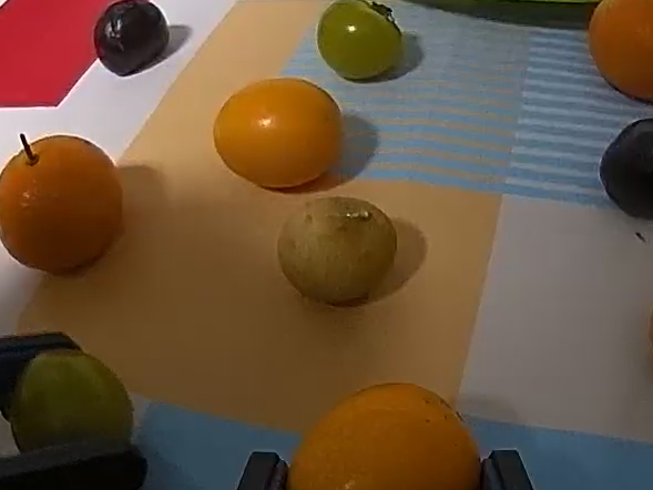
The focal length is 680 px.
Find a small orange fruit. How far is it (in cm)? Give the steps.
Location: (276, 132)
Edges: (277, 78), (277, 189)
Apparent size = 189 - 78 = 111 px
Real size ~ 3.1 cm
Depth = focal length * real size / apparent size = 680 * 3.1 / 111 = 19.0 cm
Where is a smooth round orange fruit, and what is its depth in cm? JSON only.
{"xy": [381, 477], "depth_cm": 10.5}
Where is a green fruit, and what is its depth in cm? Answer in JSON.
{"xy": [357, 32], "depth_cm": 20.9}
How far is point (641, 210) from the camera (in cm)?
16.9
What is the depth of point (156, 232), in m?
0.193
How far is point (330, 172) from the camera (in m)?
0.198
